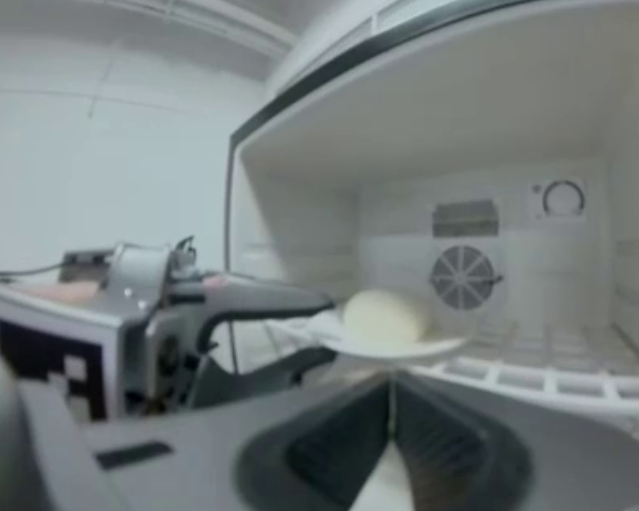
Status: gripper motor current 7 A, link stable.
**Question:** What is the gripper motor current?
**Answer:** 7 A.

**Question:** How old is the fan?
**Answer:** Can't tell from the photo.

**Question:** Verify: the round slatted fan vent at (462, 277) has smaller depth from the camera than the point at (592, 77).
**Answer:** no

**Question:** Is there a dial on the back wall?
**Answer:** Yes, at the upper right.

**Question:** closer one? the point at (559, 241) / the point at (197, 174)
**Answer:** The point at (559, 241) is nearer the lens.

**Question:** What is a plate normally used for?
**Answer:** Holding or serving food.

